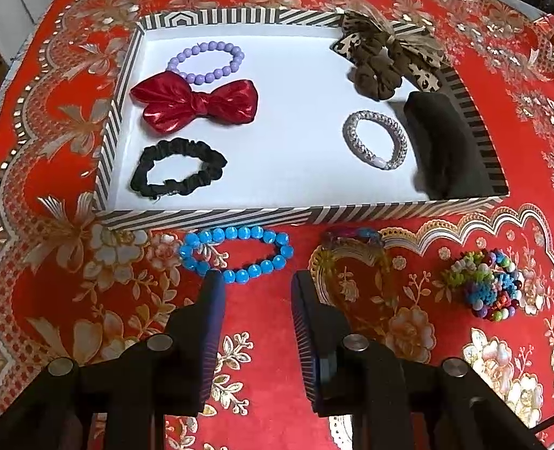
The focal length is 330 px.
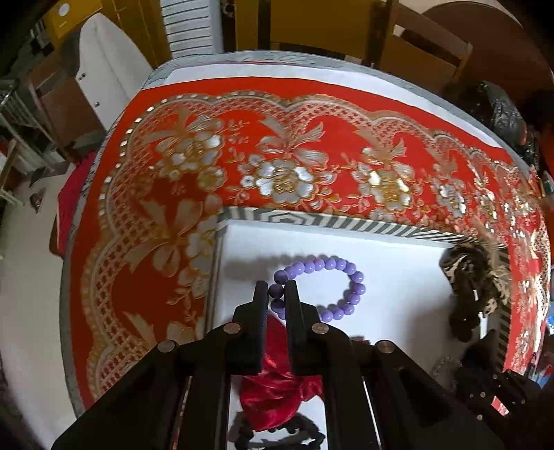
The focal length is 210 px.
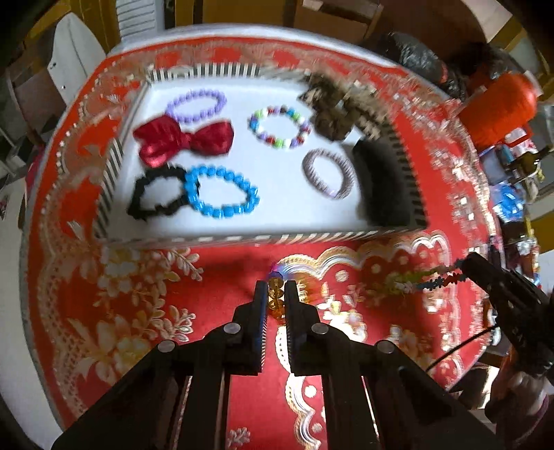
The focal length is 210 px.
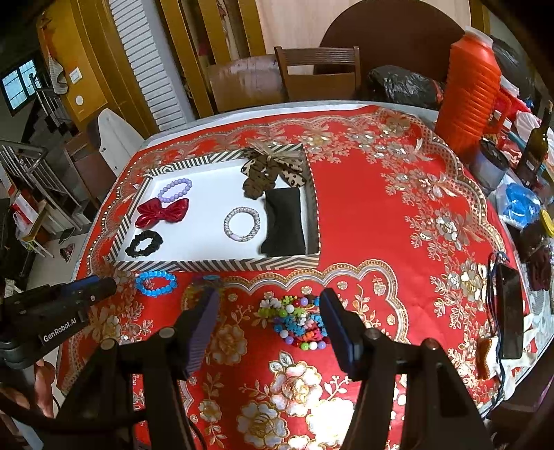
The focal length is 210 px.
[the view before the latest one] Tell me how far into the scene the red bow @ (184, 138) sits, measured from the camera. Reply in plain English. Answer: From the lens, the red bow @ (184, 138) is about 17.9 cm away.
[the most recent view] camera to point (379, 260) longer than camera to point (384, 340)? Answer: yes
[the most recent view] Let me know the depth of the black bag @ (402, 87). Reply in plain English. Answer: Relative to the camera, the black bag @ (402, 87) sits at a depth of 55.3 cm.
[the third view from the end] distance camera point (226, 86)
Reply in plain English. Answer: By my estimate, point (226, 86) is 22.5 cm from the camera.
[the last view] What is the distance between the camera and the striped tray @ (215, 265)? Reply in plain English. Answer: The camera sees the striped tray @ (215, 265) at a depth of 25.6 cm.
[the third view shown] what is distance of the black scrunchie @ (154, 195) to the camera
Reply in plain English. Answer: The distance between the lens and the black scrunchie @ (154, 195) is 17.7 cm.
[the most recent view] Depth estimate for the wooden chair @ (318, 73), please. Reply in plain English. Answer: The depth of the wooden chair @ (318, 73) is 80.3 cm.
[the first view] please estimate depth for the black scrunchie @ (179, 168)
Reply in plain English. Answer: The black scrunchie @ (179, 168) lies at roughly 25.2 cm from the camera.
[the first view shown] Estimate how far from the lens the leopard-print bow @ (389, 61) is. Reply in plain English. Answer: The camera sees the leopard-print bow @ (389, 61) at a depth of 30.3 cm.
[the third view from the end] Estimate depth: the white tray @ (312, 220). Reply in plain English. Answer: From where the picture was taken, the white tray @ (312, 220) is about 14.5 cm away.
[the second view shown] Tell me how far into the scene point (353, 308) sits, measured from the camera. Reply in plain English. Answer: Along the camera's viewing axis, point (353, 308) is 15.1 cm out.
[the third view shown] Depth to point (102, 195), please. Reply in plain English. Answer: Point (102, 195) appears at a camera distance of 13.3 cm.
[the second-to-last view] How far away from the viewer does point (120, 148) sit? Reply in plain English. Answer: Looking through the camera, point (120, 148) is about 15.7 cm away.
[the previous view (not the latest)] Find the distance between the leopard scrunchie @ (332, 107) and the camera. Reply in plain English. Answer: The range from the camera to the leopard scrunchie @ (332, 107) is 23.9 cm.
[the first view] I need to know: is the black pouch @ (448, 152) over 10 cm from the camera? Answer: yes
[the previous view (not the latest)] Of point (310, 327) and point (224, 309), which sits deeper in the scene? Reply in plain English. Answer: In terms of distance to the camera, between point (310, 327) and point (224, 309) the larger belongs to point (224, 309).
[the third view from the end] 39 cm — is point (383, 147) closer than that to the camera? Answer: yes
